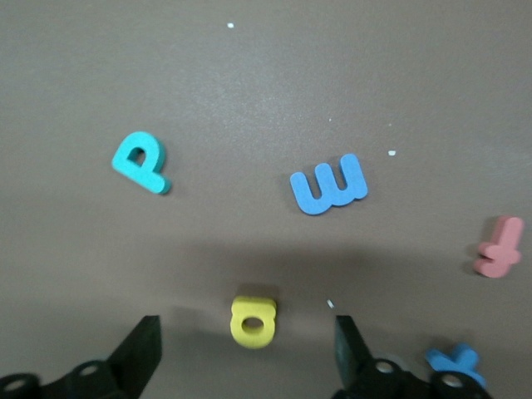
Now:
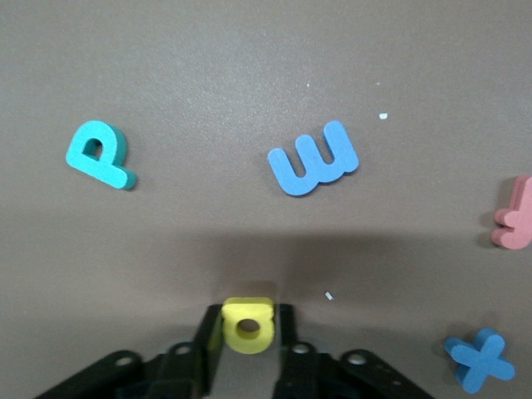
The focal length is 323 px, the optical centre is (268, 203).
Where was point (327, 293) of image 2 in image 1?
[328, 300]
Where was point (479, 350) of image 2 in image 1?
[455, 362]
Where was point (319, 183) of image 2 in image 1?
[332, 205]
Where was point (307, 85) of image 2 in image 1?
[329, 119]
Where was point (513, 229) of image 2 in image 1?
[492, 261]
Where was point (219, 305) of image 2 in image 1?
[229, 302]
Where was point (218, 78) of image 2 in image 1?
[252, 105]
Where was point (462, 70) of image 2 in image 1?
[462, 120]
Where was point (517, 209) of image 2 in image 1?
[498, 243]
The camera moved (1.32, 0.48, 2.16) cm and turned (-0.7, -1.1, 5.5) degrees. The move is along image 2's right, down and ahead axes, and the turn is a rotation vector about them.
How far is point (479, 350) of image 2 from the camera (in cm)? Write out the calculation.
Same point in image 1: (455, 362)
Lens distortion: small
Corrected for the turn = (455, 362) rotated by (0.7, 1.1, -5.5) degrees = (477, 340)
Parallax in y = 340 - 350 = -10 px
Pixels from centre = 340 - 203 = 137 px
Depth = (focal length * move down - pixels from centre * move ahead) / parallax = (323 * 0.48 - 137 * 2.16) / (-10) = (155.04 - 295.92) / (-10) = -140.88 / (-10) = 14.1 cm
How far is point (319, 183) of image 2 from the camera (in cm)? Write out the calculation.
Same point in image 1: (332, 205)
Lens distortion: small
Corrected for the turn = (332, 205) rotated by (0.7, 1.1, -5.5) degrees = (338, 195)
Parallax in x = 338 - 319 = 19 px
Pixels from centre = 338 - 268 = 70 px
Depth = (focal length * move right - pixels from centre * move ahead) / parallax = (323 * 1.32 - 70 * 2.16) / 19 = (426.36 - 151.2) / 19 = 275.16 / 19 = 14.5 cm
